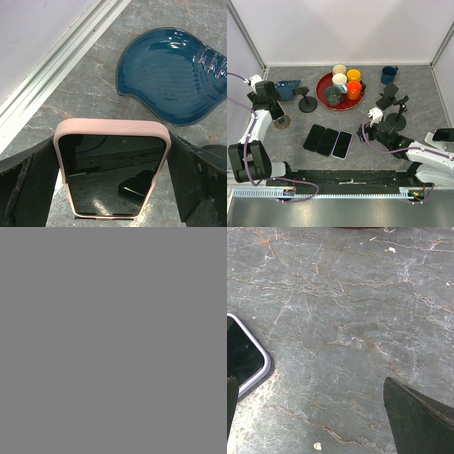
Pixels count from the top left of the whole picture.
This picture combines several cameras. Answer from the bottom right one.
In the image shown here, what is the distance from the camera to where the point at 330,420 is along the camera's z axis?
224 mm

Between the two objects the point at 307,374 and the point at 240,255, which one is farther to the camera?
the point at 240,255

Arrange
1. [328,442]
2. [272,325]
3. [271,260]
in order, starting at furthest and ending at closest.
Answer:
1. [271,260]
2. [272,325]
3. [328,442]

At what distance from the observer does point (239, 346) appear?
9.11 inches

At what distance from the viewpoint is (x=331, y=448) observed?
21.7 centimetres

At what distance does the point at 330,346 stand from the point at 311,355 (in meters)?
0.020

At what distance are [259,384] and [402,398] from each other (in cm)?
15.2

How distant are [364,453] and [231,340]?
0.511ft

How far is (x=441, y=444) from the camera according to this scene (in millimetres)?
87

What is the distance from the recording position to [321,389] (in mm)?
231

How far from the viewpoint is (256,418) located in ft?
0.734

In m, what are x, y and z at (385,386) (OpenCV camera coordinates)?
(0.026, 0.026, 0.151)

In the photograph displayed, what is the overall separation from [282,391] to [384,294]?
0.441 ft

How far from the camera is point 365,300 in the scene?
0.256 m

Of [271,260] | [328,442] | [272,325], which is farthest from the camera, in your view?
[271,260]

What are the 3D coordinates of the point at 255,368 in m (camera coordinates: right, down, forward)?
(-0.077, 0.025, 0.225)

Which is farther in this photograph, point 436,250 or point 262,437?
point 436,250

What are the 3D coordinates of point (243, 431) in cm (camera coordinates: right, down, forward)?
(-8.7, 8.2, 22.0)

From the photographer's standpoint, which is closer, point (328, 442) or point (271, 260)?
point (328, 442)

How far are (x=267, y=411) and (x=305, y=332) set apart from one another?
0.266 ft

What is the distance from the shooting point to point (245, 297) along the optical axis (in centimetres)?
25.8

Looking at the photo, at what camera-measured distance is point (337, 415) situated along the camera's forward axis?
225 mm

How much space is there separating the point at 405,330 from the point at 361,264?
8.0 centimetres
